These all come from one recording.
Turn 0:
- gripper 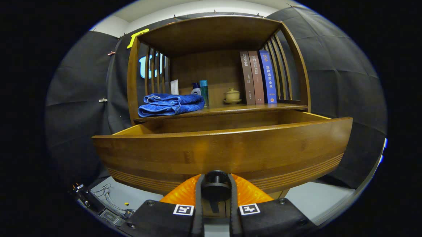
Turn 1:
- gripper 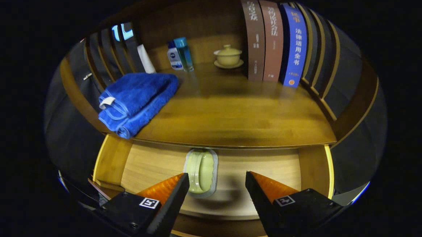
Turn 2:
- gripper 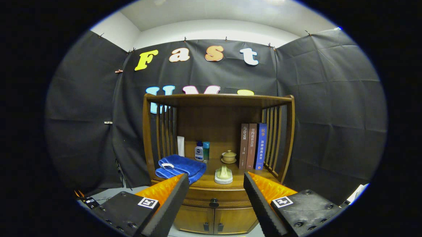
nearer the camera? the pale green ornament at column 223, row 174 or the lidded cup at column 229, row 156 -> The pale green ornament
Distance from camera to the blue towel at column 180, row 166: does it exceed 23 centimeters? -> Yes
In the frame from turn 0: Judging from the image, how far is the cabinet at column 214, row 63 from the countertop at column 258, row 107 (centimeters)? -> 43.9 centimeters
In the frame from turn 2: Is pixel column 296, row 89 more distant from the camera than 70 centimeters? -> Yes
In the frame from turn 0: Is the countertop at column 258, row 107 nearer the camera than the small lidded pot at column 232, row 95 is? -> Yes
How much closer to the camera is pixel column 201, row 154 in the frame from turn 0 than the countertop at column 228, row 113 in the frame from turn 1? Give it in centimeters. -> 6.0 centimeters
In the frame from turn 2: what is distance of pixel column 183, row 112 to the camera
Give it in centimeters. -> 73.1 centimeters
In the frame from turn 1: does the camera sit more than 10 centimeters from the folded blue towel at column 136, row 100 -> Yes
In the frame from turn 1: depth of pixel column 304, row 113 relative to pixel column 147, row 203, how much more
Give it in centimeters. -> 11.8 centimeters
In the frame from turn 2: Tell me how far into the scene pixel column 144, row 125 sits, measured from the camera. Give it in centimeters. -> 39.2 centimeters
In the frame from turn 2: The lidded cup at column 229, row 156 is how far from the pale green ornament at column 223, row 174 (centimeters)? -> 20.1 centimeters
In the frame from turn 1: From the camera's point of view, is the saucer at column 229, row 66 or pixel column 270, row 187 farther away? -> The saucer at column 229, row 66
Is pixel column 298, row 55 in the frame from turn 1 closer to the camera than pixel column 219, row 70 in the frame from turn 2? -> Yes
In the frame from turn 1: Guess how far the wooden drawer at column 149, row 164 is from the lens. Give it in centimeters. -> 27.0 centimeters
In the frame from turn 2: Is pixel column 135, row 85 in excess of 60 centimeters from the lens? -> Yes
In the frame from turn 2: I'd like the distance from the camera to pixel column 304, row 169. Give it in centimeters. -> 66.8 centimeters
